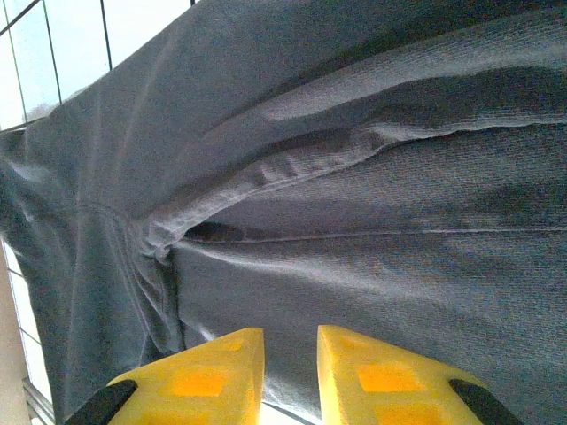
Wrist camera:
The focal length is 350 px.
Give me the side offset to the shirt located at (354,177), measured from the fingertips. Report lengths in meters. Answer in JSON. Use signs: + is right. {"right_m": 0.027}
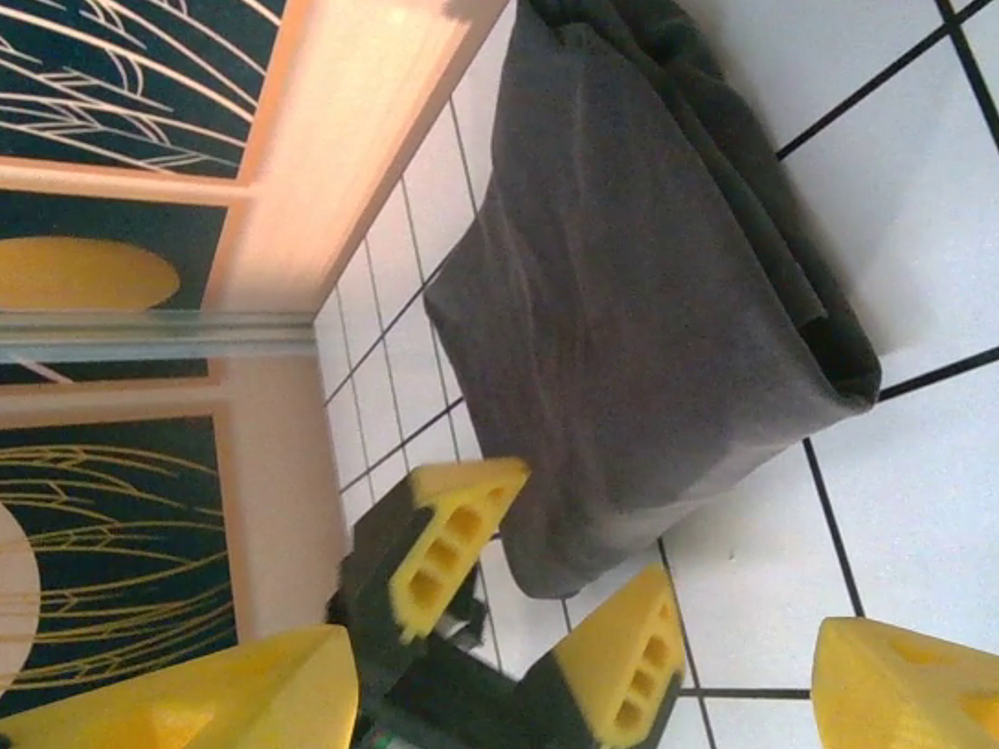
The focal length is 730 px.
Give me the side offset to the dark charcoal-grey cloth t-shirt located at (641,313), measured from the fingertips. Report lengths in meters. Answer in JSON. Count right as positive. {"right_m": 0.026}
